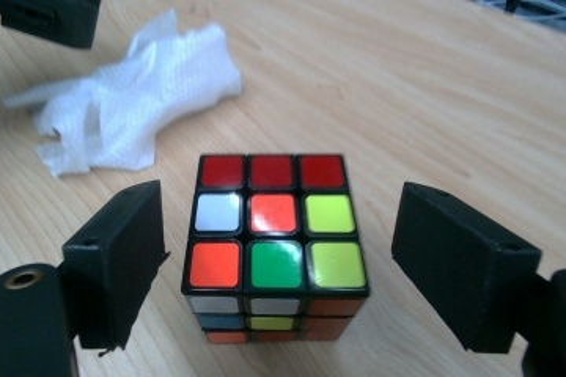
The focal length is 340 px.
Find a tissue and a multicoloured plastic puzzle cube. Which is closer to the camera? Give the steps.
Tissue: pixel (107, 109), depth ~ 20.2 cm
Multicoloured plastic puzzle cube: pixel (274, 288), depth ~ 8.5 cm
Comparison: 8.5 < 20.2
Closer to the camera: multicoloured plastic puzzle cube
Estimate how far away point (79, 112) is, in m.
0.195
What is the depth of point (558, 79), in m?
0.239
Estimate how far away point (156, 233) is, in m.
0.094
